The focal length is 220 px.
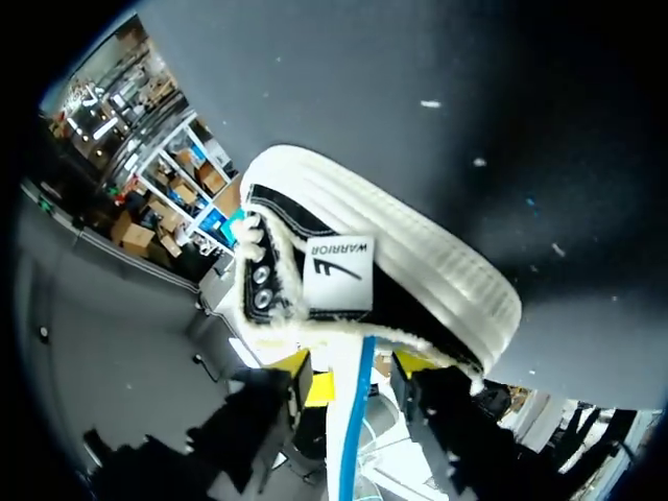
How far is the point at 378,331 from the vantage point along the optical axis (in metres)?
0.10

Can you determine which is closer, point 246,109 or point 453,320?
point 453,320

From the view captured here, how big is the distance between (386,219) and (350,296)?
41mm

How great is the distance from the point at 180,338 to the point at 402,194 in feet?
14.97

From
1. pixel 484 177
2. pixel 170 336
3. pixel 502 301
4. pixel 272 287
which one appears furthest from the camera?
pixel 170 336

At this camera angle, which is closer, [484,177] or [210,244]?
[484,177]

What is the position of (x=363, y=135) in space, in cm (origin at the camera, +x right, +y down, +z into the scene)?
(0.7, -5.7, 8.3)

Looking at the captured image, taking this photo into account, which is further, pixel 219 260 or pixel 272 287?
pixel 219 260

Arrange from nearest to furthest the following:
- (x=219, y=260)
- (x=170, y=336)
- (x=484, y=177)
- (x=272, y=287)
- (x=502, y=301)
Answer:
(x=484, y=177) → (x=502, y=301) → (x=272, y=287) → (x=170, y=336) → (x=219, y=260)

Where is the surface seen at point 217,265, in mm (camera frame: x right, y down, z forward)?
(-2575, -12, 3797)

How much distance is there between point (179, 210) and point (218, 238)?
95.5cm

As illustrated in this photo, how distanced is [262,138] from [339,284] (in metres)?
0.16

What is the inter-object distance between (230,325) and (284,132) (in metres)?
4.32

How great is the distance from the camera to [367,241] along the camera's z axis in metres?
0.10

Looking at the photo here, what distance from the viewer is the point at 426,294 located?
0.09 m

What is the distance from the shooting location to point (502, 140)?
0.04 metres

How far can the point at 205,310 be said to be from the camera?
3.69m

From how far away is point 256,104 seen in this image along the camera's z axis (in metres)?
0.12

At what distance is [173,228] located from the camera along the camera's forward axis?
2214 millimetres

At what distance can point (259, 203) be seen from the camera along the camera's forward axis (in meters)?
0.14

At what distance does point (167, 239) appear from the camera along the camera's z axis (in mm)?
2177

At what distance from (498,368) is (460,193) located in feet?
0.70

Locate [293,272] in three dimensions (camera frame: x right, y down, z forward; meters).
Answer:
(-0.029, 0.004, 0.115)
